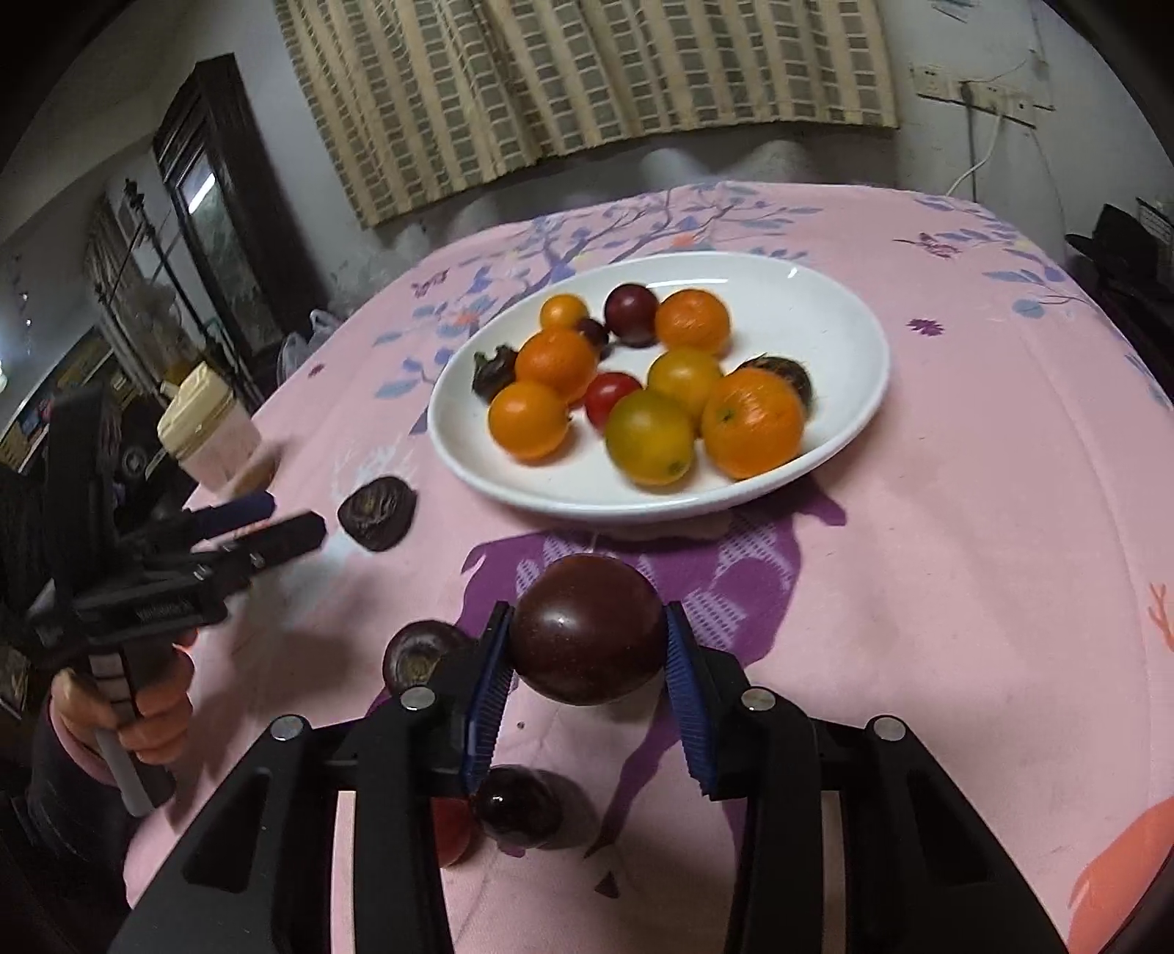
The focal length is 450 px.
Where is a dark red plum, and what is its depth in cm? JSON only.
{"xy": [589, 639], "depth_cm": 10.4}
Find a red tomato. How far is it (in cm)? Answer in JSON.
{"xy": [450, 834], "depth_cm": 10.7}
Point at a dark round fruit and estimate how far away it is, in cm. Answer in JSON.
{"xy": [419, 654], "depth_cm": 15.0}
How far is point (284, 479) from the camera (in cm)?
32.1
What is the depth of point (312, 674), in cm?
18.5
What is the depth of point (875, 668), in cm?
11.9
